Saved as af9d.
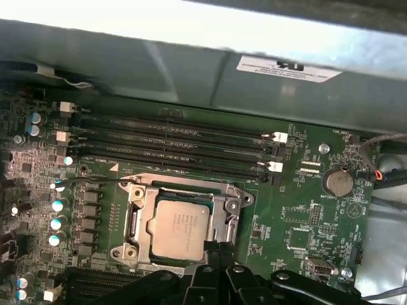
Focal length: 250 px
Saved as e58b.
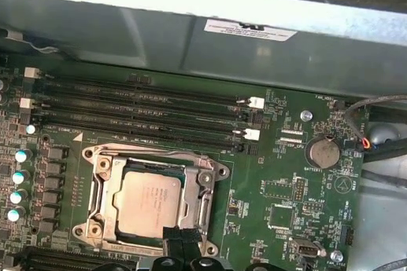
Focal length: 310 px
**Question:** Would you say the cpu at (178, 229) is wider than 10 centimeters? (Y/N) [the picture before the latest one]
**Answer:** N

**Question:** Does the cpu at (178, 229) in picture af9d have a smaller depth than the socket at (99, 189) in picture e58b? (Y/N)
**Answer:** Y

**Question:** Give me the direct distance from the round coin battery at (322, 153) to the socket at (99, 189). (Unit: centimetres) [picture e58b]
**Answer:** 15.7 centimeters

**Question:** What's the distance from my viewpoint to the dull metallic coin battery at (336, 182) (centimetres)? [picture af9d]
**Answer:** 19.1 centimeters

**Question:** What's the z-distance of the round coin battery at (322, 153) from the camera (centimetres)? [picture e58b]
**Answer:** 21.4 centimeters

